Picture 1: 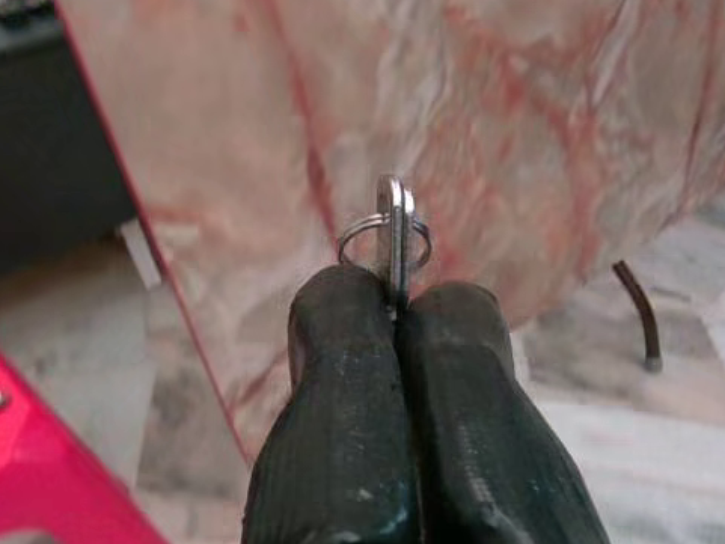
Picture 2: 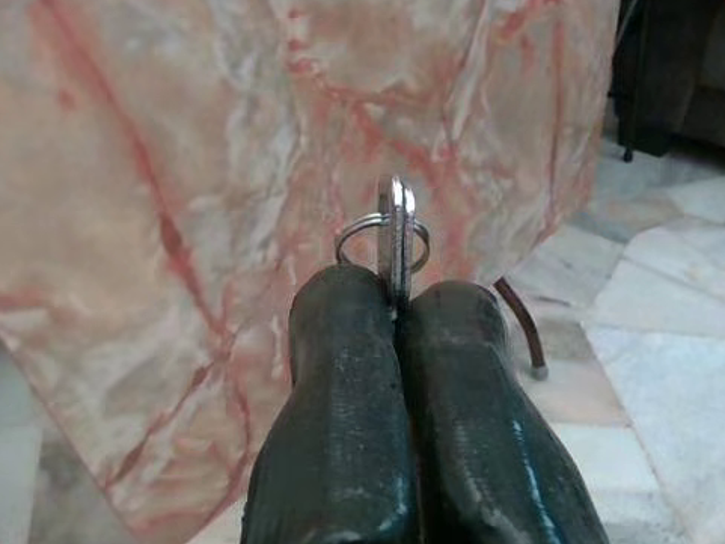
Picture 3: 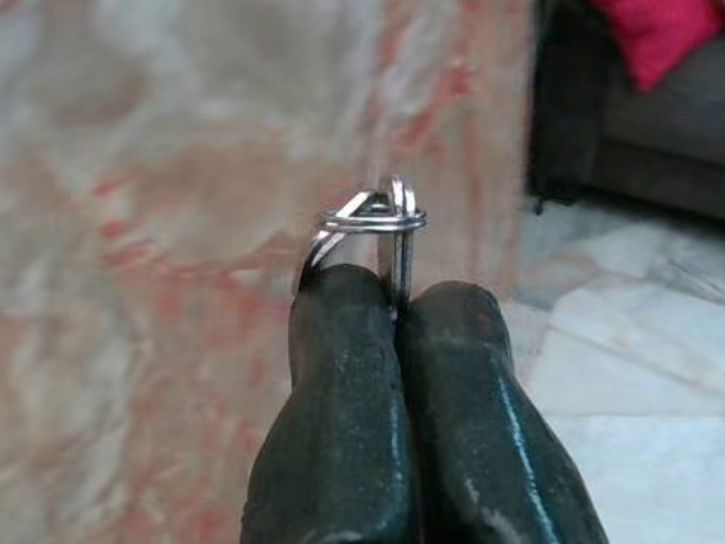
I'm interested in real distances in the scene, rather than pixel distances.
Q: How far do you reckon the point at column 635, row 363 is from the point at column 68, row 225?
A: 106.2 centimetres.
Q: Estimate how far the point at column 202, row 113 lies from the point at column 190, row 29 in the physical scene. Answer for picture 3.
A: 4.5 centimetres.
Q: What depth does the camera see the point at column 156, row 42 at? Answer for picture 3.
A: 31.1 centimetres.
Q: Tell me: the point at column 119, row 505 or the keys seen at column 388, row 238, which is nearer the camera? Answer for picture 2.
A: The keys seen at column 388, row 238.
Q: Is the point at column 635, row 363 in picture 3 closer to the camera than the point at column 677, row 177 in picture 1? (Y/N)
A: N.
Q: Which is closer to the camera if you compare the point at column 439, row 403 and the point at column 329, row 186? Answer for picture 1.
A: The point at column 439, row 403.
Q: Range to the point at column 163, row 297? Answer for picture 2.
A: 48.9 centimetres.
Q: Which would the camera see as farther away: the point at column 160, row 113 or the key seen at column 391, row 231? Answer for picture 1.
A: The point at column 160, row 113.
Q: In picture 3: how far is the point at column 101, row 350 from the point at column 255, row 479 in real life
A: 30.3 centimetres.
